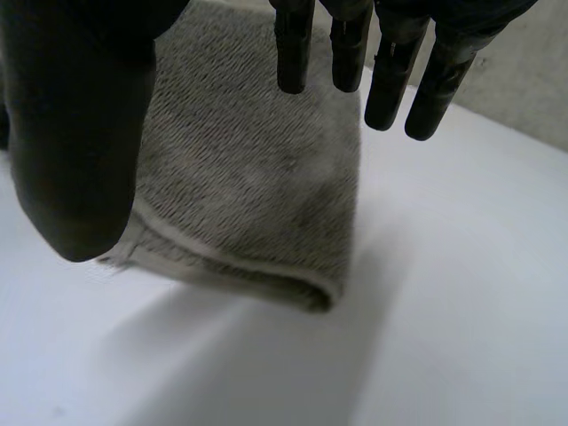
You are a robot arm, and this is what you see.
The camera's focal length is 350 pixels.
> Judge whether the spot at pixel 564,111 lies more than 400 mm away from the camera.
Yes
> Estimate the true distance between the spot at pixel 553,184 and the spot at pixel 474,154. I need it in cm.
~10.5 cm
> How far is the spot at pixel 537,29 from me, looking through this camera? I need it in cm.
50.8 cm from the camera.
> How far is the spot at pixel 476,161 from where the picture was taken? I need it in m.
Maybe 0.468 m.
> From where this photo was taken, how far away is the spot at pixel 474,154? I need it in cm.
Depth: 48.0 cm.
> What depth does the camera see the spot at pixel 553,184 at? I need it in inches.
The camera is 18.0 in from the spot at pixel 553,184.
